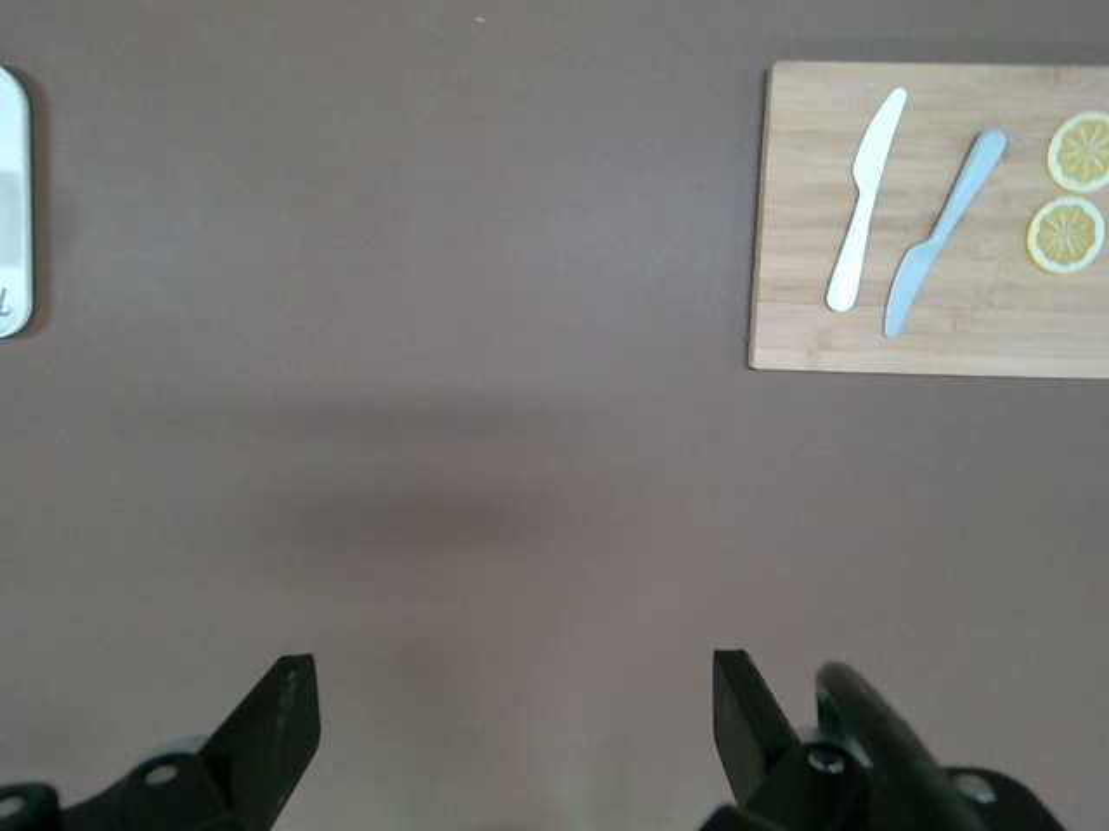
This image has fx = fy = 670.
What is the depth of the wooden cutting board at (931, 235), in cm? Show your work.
Actual size ≈ 24.0 cm
Edges: (929, 372), (935, 64)
Size in pixels = √((935 - 929)² + (372 - 64)²) = 308 px
Distance = focal length × actual size / size in pixels = 670 × 24.0 / 308 = 52.2 cm
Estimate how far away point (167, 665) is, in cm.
61.4
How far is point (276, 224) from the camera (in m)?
0.55
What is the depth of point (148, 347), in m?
0.57
